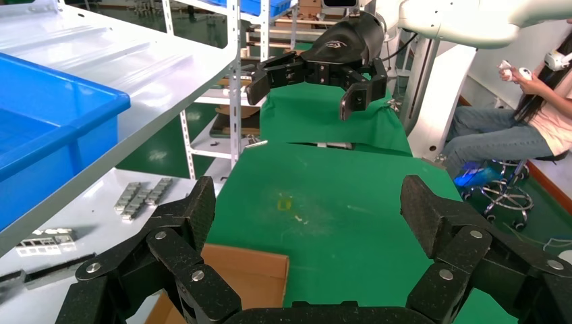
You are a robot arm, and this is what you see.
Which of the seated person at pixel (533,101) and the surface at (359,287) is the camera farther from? Probably the seated person at pixel (533,101).
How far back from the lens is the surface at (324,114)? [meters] It's roughly 1.394 m from the lens.
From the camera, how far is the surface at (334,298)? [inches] Somewhere near 19.6 in.
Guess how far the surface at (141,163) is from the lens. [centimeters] The camera is 213.7 cm from the surface at (141,163).
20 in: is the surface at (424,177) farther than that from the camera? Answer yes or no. yes
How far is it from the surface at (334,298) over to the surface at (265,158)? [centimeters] It comes to 46.1 cm.
